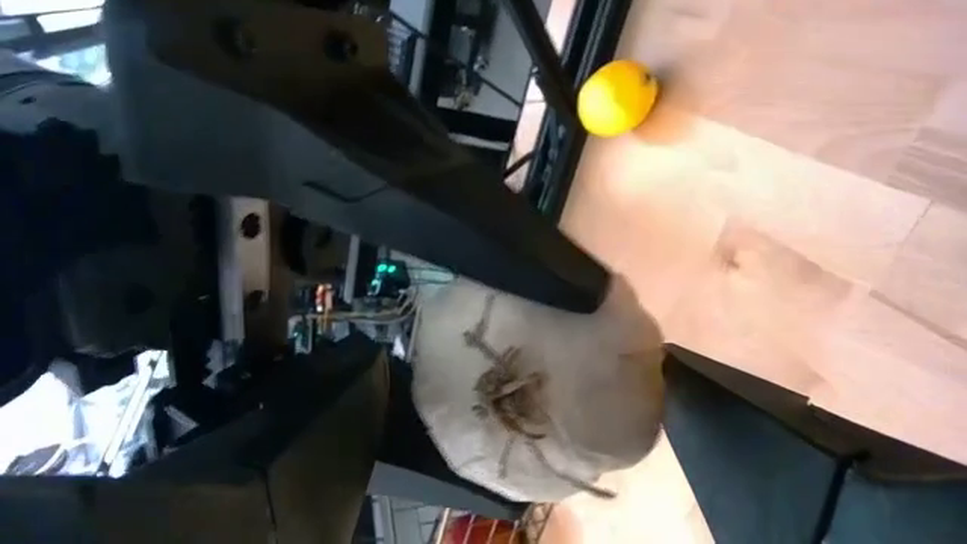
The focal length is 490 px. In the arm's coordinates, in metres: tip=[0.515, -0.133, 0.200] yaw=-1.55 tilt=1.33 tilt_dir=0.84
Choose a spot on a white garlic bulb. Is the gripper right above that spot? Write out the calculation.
White garlic bulb: pixel (532, 396)
Where the gripper would land: right of the image
Offset right in the image ≈ 0.022 m (as if seen from straight overhead; perspective puts the point's pixel left of the landing spot)
Offset up in the image ≈ -0.010 m
Image right, in the arm's axes = (cos(yaw), sin(yaw)) = (cos(-1.55), sin(-1.55)) = (0.021, -1.000)
Image up, in the arm's axes = (-sin(yaw), cos(yaw)) = (1.000, 0.021)
Move = offset right × image right + offset up × image up = 0.022 × (0.021, -1.000) + (-0.010) × (1.000, 0.021) = (-0.010, -0.022) m
Target = tip + move = (0.515, -0.133) + (-0.010, -0.022) = (0.505, -0.155) m
Length of the move = √((-0.010)² + (-0.022)²) = 0.024 m
Lined up (within 0.02 m)? 0.024 ≥ 0.02, so no
